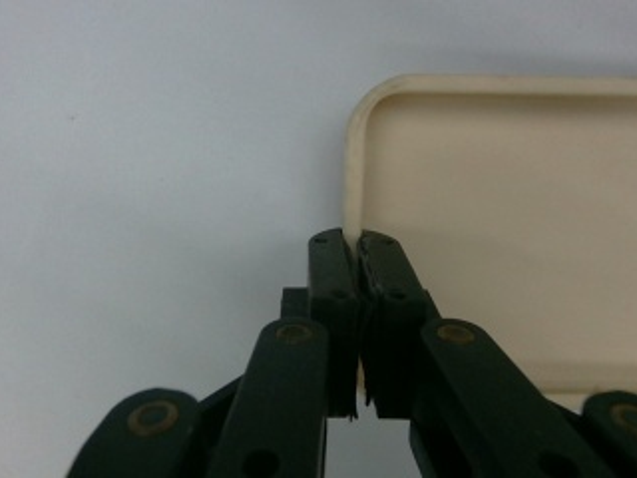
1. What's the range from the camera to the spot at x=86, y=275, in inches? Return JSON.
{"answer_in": 5}
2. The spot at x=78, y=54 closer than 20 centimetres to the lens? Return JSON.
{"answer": true}
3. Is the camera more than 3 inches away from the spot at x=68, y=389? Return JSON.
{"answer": true}
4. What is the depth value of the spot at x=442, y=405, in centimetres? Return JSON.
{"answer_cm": 6}
